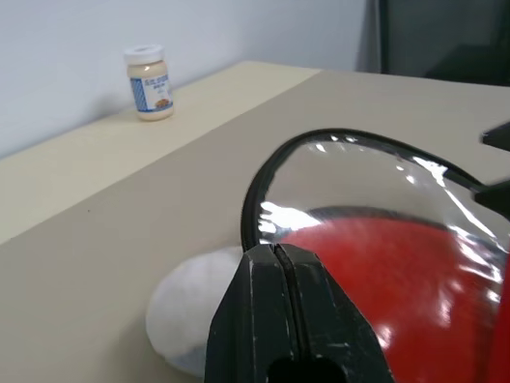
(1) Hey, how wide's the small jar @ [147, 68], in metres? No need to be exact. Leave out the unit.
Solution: 0.05
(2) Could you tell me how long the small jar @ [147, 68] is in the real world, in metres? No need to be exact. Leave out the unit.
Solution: 0.11
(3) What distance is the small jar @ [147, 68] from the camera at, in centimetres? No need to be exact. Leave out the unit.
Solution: 55
